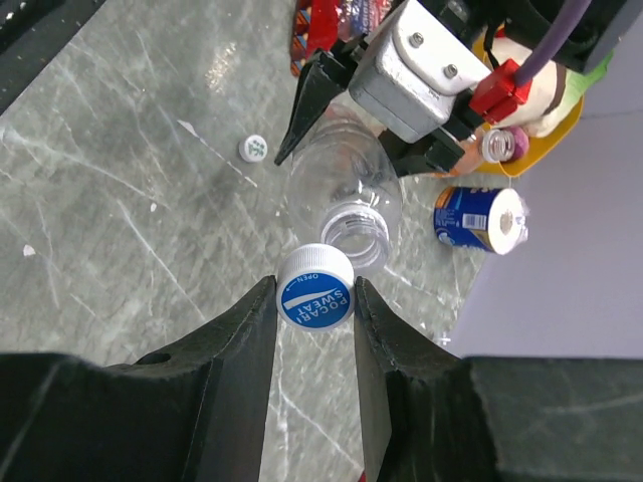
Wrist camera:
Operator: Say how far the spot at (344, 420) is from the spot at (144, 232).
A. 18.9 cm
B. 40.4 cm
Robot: B
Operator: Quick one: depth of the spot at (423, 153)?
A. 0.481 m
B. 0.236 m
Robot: B
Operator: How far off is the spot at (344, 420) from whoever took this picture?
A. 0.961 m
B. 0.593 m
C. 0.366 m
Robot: B
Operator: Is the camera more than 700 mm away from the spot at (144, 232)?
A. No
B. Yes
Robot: A
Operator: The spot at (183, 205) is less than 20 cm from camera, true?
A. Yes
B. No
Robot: B
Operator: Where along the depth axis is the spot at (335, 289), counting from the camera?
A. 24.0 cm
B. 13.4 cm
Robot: B
